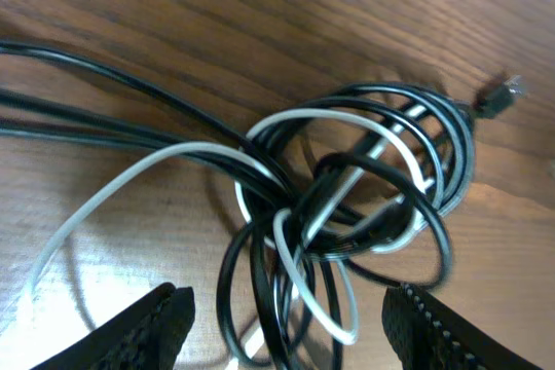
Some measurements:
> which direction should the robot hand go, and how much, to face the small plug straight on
Right by 5.0 in, then up by 1.2 in
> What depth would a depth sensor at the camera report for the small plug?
8.0 in
